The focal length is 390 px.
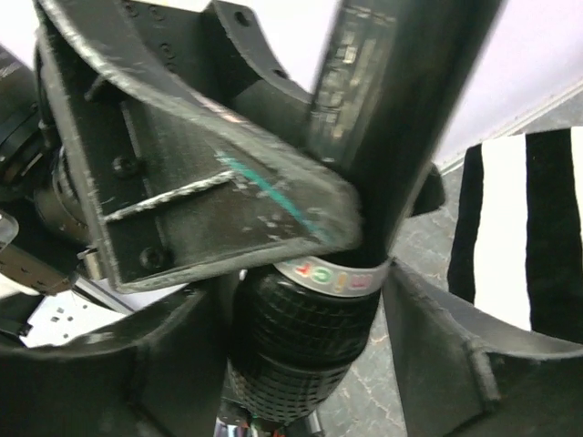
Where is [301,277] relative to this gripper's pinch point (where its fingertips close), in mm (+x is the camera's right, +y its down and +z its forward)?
(-4, -3, -52)

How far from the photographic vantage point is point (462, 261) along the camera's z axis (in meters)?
0.479

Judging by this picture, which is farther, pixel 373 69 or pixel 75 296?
pixel 75 296

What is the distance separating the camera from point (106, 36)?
0.113 meters

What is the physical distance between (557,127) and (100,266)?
67.0 cm

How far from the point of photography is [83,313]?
0.432m

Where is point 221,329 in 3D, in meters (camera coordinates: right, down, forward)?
(-0.021, 0.034, 0.121)

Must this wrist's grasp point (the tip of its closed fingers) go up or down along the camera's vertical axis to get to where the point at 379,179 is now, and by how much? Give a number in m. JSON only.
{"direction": "up", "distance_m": 0.026}

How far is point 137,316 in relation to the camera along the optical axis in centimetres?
9.2

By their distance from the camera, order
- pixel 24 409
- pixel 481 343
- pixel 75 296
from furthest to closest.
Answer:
pixel 75 296, pixel 481 343, pixel 24 409

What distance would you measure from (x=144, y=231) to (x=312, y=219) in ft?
0.205

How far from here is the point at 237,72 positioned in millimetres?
150

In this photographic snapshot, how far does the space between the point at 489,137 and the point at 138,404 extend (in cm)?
75.3

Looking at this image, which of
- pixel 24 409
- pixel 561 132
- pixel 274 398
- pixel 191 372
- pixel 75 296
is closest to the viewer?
pixel 24 409

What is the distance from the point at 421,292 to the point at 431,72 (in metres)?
0.057

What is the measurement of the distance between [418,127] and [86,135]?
0.095 m

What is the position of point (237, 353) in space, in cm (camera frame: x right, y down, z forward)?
(-1.6, 4.1, 12.0)

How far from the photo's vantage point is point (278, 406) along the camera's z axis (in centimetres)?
12.0

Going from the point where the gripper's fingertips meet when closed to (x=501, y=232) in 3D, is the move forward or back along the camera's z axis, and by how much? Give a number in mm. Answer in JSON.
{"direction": "forward", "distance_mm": 326}

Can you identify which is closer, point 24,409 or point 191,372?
point 24,409

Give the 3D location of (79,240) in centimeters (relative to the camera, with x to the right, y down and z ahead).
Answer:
(-11.6, 1.2, 22.1)

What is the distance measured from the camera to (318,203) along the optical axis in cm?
8.4

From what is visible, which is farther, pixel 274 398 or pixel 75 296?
pixel 75 296

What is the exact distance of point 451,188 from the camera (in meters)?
0.612

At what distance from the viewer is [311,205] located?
0.280ft

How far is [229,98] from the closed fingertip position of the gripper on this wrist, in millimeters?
72
